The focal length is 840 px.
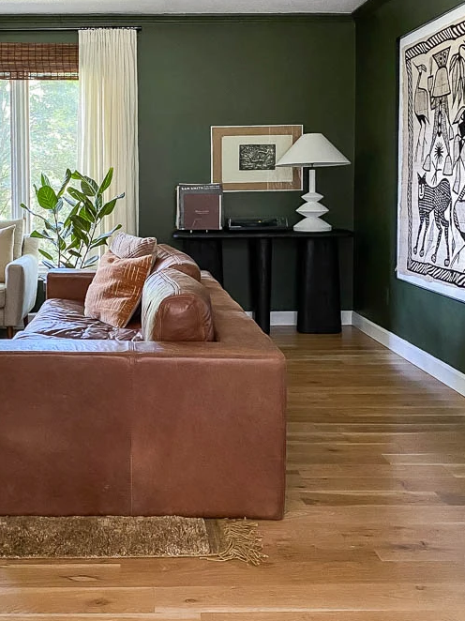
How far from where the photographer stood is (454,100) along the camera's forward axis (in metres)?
4.82

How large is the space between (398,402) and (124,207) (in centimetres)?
321

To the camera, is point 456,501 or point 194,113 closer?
point 456,501

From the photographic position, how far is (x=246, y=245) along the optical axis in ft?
23.2

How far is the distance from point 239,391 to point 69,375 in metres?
0.55

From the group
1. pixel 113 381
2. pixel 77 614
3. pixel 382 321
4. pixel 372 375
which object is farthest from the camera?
pixel 382 321

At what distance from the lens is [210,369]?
2741 millimetres

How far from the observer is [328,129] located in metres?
7.02

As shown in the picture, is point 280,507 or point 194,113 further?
point 194,113

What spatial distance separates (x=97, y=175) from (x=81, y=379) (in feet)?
14.2

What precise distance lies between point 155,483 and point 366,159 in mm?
4535

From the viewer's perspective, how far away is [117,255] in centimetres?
460

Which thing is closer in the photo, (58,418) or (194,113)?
(58,418)

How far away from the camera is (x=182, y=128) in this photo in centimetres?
691

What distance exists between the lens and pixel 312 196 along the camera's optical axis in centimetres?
679

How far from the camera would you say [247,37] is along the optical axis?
686 centimetres

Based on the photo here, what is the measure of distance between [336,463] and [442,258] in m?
2.01

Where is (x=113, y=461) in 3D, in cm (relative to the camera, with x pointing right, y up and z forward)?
(-39, -50, 276)

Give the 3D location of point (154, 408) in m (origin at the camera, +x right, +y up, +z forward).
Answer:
(-0.25, -0.32, 2.73)

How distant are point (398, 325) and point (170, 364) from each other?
349 centimetres

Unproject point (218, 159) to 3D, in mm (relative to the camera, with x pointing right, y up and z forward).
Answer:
(-114, 1255, 6968)

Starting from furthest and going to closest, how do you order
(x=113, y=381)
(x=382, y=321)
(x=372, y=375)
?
(x=382, y=321) > (x=372, y=375) > (x=113, y=381)

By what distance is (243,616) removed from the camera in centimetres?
221
